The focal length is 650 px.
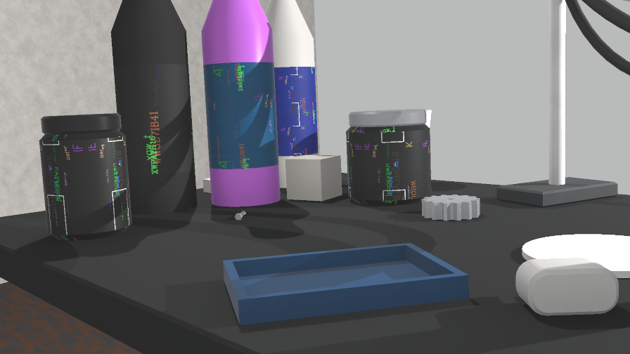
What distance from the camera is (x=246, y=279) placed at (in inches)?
15.45

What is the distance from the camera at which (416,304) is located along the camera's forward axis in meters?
0.34

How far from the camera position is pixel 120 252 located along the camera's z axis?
19.39 inches

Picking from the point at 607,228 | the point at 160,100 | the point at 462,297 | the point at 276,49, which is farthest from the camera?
the point at 276,49

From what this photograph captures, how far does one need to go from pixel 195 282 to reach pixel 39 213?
37.2cm

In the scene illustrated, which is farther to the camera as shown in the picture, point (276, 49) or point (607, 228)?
point (276, 49)

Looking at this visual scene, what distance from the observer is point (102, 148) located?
1.769 feet

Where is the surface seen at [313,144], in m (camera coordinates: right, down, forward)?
(-0.002, -0.042, 0.829)

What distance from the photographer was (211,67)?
2.226ft

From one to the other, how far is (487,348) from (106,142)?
375 millimetres

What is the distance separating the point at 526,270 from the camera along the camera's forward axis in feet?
1.06

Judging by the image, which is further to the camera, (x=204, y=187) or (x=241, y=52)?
(x=204, y=187)

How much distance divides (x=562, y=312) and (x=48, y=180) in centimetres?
41.3

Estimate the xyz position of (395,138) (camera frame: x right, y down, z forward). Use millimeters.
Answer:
(79, -38, 640)

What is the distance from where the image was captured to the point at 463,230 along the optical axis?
1.714ft

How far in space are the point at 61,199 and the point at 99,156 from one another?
0.05 metres

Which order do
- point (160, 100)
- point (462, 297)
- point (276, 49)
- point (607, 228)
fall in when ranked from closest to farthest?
1. point (462, 297)
2. point (607, 228)
3. point (160, 100)
4. point (276, 49)

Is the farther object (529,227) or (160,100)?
(160,100)

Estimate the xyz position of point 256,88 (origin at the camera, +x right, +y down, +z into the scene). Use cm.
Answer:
(-6.1, -9.2, 67.7)

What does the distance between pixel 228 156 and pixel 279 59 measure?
177 millimetres

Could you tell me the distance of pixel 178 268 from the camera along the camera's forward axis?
0.44 metres

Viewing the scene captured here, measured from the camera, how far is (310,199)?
2.321 feet

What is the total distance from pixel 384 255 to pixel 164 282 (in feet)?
0.46
